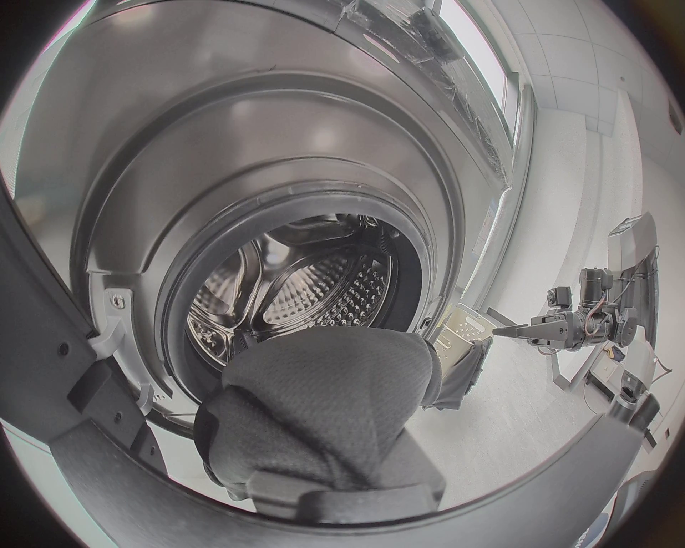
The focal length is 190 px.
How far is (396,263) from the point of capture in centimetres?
26.8

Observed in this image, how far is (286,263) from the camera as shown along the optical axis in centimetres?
42.8

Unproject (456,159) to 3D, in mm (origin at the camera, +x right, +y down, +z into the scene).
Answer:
(124, -125, 162)

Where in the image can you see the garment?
(329, 400)

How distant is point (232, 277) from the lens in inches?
15.52

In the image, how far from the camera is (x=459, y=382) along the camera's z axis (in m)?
0.499

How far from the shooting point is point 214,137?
0.244ft

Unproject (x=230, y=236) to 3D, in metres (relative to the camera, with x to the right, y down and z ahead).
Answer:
(-0.069, -0.023, 0.102)

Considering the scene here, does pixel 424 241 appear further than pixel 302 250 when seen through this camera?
No

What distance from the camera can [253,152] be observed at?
3.58 inches

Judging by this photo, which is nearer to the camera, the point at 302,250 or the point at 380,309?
the point at 380,309

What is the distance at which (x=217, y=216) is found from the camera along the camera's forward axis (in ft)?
0.312

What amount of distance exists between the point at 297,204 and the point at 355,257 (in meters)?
0.447

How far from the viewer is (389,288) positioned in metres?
0.321

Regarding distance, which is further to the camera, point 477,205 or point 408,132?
point 477,205

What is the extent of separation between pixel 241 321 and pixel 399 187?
479 millimetres

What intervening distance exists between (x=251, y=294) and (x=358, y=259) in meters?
0.316

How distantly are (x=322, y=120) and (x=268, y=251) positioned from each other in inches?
13.19
